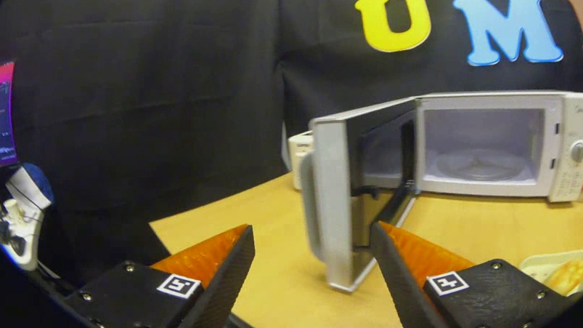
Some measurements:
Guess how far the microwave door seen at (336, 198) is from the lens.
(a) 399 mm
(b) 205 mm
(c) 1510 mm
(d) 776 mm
b
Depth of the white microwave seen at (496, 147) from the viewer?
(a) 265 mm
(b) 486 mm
b
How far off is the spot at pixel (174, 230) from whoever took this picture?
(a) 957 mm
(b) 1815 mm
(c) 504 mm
c
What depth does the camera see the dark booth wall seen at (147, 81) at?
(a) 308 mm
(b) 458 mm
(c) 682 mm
c
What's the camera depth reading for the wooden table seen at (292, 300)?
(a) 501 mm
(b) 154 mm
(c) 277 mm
c
